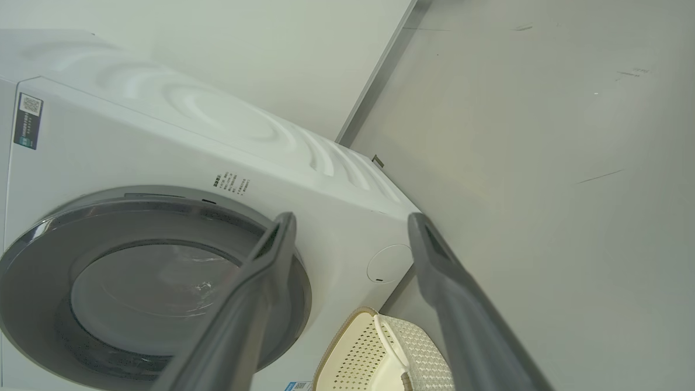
Question: Point (355, 97) is how far from the camera? No need to be exact.
Answer: Somewhere near 97 cm.

Question: I'd like the distance from the camera to point (97, 65). No need to be exact.
Answer: Point (97, 65) sits about 42 cm away.

Question: From the viewpoint of this shot, is point (386, 248) under 30 cm away? True or false?
Answer: False.

Question: Point (527, 18) — depth? No need to be exact.
Answer: I'd say 59 cm.

Question: Which of these two is further from the camera: point (434, 78), point (134, 84)?
Answer: It would be point (434, 78).

